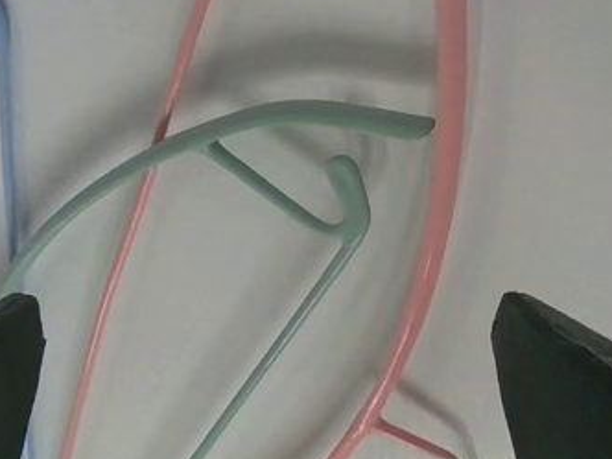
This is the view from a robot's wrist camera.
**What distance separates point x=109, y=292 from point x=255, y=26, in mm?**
133

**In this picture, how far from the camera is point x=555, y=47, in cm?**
21.5

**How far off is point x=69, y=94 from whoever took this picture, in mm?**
293

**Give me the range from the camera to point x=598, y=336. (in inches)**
4.7

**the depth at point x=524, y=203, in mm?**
236

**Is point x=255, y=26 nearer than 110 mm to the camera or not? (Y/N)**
N

